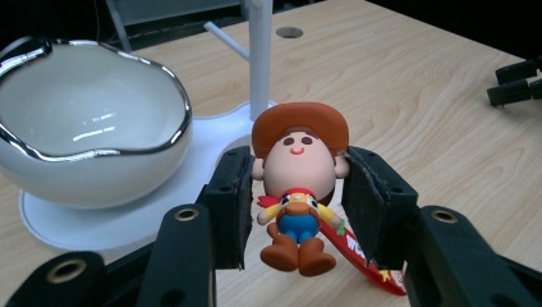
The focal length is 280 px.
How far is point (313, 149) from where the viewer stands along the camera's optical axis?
9.3 cm

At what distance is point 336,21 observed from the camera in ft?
1.774

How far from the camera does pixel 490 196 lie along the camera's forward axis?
260 millimetres

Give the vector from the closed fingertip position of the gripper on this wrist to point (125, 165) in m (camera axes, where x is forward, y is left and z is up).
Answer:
(0.067, 0.105, 0.000)

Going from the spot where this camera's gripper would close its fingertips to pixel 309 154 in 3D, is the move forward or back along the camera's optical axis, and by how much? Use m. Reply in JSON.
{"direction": "back", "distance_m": 0.022}

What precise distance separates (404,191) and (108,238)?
21.9cm

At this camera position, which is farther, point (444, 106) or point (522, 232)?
point (444, 106)

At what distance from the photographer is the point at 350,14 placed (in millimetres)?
563

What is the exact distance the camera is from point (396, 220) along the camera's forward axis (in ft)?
0.243

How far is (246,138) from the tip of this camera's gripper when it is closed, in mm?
185

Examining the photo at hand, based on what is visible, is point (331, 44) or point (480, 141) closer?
point (480, 141)

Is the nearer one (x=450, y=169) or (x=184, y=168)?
(x=184, y=168)

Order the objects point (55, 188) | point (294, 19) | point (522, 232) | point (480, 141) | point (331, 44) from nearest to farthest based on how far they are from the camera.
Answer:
1. point (55, 188)
2. point (522, 232)
3. point (480, 141)
4. point (331, 44)
5. point (294, 19)

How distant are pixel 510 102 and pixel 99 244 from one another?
46.2cm

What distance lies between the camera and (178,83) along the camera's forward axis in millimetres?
238

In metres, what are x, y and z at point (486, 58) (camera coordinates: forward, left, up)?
(0.448, -0.350, 0.156)

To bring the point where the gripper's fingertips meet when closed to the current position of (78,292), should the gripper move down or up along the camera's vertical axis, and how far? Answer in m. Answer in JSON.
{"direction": "down", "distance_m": 0.017}

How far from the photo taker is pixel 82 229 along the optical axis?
0.708 feet

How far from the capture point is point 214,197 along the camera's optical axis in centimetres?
7.4

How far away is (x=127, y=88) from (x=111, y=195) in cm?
10.7

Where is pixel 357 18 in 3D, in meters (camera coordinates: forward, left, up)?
(0.549, -0.171, 0.269)

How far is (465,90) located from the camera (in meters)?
0.382

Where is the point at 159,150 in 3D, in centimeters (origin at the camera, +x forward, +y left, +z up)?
(19.5, 7.9, 0.2)

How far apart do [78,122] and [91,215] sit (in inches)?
3.31

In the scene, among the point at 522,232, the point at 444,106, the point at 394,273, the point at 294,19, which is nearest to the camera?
the point at 394,273

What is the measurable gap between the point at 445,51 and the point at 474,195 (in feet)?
0.997

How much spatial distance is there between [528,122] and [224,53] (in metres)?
0.421
